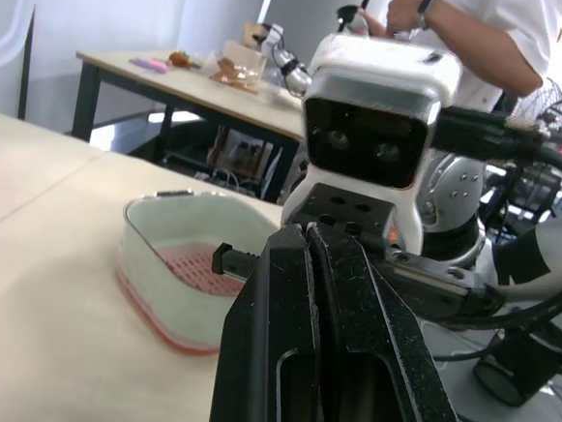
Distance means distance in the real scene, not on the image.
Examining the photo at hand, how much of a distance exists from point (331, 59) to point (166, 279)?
0.755 feet

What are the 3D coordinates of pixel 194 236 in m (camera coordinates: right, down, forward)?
(-0.096, 0.029, 0.427)

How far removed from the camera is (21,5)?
0.370m

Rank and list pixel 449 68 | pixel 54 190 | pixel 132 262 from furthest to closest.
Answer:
pixel 54 190 → pixel 132 262 → pixel 449 68

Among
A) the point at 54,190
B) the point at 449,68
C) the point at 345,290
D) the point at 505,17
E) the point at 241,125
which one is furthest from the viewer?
the point at 241,125

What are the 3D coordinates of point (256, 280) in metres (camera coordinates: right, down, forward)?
(-0.004, 0.013, 0.070)

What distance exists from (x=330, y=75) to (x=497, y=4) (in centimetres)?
97.3

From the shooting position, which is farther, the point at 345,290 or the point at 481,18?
the point at 481,18

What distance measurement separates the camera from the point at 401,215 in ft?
0.503

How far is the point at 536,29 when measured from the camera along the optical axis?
0.853m

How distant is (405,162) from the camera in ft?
0.431

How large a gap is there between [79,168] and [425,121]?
1.736 ft

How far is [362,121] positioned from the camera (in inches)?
4.77

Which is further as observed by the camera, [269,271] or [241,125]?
[241,125]

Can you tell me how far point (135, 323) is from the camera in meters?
0.314

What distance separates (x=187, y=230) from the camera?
420 millimetres

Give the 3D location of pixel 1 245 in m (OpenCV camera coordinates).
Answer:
(-0.258, 0.032, 0.342)

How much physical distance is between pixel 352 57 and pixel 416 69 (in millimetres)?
19

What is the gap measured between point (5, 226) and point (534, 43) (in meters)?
1.046

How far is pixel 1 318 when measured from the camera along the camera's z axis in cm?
27.4

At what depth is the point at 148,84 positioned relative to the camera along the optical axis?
3.614ft

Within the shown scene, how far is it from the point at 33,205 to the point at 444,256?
419 mm
